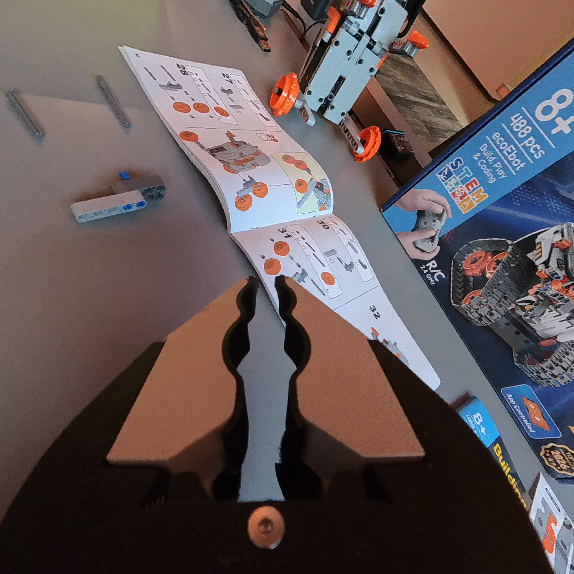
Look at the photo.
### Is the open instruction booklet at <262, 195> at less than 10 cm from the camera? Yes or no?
No

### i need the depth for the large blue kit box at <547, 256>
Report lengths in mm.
274 mm, roughly.

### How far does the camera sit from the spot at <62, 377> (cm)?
The spot at <62, 377> sits about 13.4 cm away.

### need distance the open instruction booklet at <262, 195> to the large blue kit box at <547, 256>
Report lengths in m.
Straight line: 0.239 m.

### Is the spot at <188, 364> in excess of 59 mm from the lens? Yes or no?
Yes

